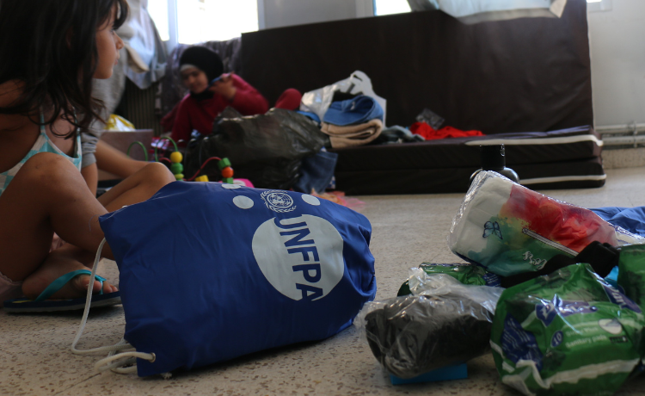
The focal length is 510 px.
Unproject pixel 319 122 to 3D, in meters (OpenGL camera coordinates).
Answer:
(-0.02, 0.44, -2.97)

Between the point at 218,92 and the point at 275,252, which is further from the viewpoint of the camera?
the point at 218,92

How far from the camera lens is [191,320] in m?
0.60

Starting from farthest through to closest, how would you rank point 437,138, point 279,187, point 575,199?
point 437,138 → point 279,187 → point 575,199

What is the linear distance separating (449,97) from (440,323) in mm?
2873

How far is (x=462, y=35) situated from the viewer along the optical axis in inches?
126

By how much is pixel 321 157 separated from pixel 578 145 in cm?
129

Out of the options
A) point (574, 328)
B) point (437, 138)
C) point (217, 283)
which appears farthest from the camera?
point (437, 138)

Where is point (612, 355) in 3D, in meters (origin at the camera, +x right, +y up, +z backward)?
(0.28, -0.15, -0.48)

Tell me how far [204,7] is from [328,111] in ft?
6.46

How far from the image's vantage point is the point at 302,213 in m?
0.72

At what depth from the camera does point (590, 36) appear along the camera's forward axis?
336cm

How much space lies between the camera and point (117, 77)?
386 cm

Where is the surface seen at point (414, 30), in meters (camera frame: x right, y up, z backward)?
(0.59, 1.08, -3.28)

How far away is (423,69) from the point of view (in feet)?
10.8

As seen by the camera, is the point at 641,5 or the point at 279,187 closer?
the point at 279,187

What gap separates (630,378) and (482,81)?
2903 millimetres

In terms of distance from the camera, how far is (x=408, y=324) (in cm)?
56

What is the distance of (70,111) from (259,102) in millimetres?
2270

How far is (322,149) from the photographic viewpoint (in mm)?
2783

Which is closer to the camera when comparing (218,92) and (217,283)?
(217,283)

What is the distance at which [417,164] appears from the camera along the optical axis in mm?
2742

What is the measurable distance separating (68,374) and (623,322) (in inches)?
25.9
